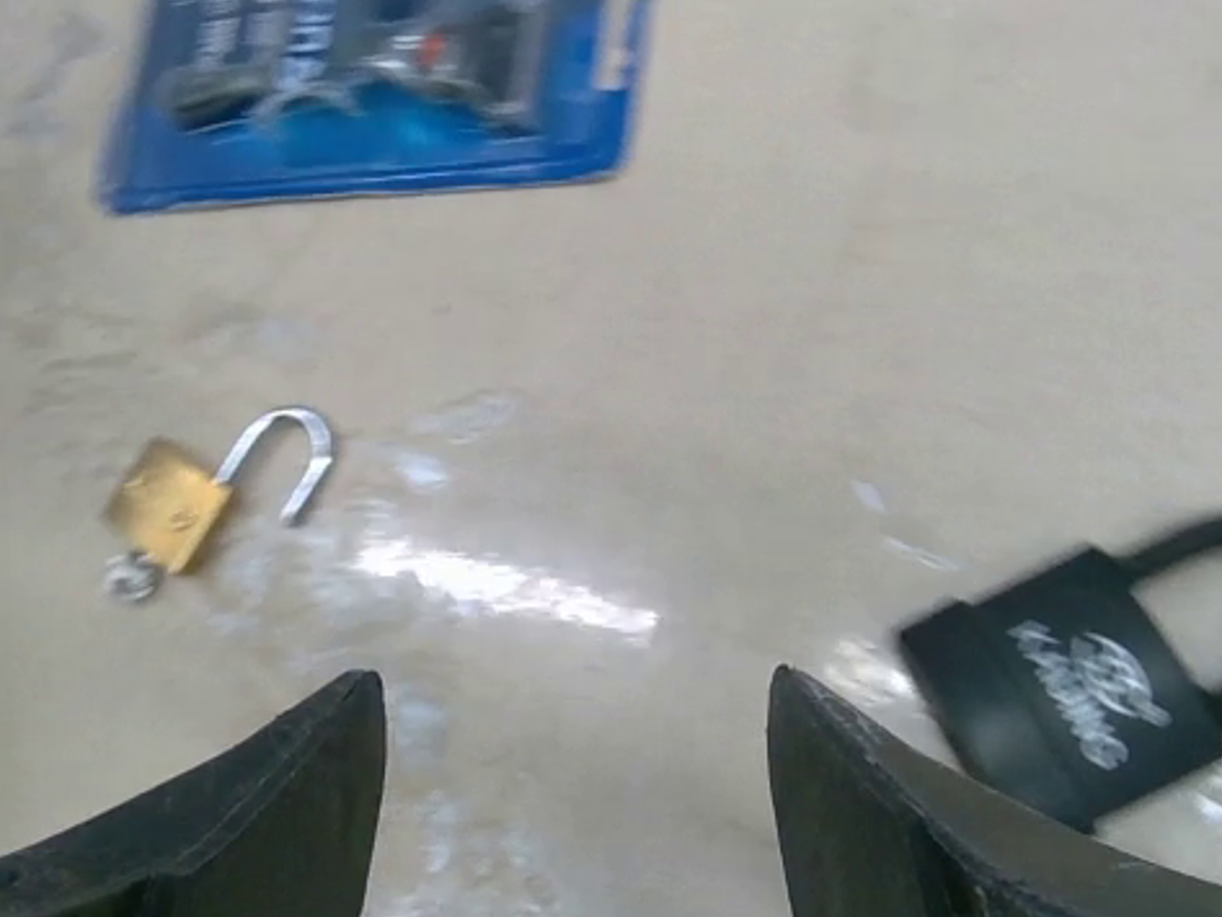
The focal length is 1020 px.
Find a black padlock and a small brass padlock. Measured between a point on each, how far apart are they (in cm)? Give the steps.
Black padlock: pixel (1063, 698), depth ≈ 20.9 cm
Small brass padlock: pixel (166, 504), depth ≈ 31.6 cm
Difference in the image plane ≈ 23.3 cm
Depth difference = 31.6 - 20.9 = 10.7 cm
Distance = √(difference in the image plane² + depth difference²) = √(23.3² + 10.7²) = 25.6 cm
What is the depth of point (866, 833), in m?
0.096
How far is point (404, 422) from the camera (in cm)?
30.6
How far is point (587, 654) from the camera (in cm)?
27.3
